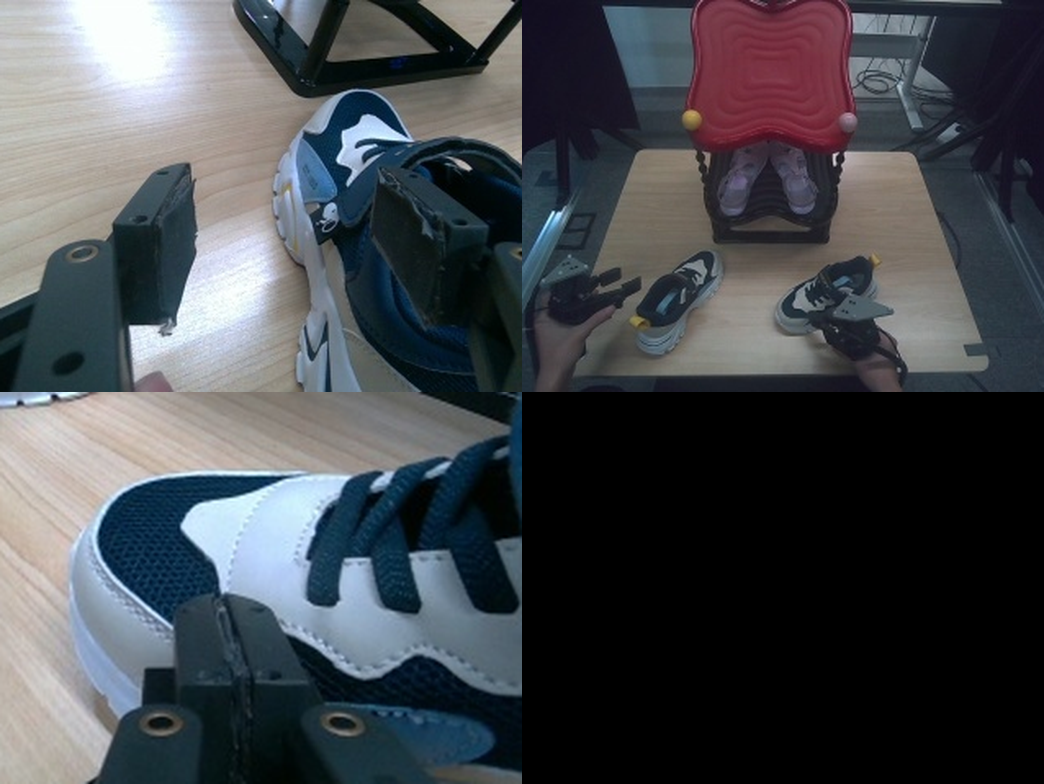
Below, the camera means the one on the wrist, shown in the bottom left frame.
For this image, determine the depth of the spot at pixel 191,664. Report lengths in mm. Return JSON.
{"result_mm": 82}
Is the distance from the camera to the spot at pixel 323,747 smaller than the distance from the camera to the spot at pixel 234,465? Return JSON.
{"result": true}
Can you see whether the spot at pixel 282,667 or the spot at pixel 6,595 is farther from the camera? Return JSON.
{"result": "spot at pixel 6,595"}
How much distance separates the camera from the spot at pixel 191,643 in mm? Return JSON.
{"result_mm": 88}
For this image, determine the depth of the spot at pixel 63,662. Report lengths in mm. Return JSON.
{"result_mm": 157}
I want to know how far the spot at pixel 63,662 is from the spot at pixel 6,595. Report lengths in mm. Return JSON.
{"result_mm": 39}
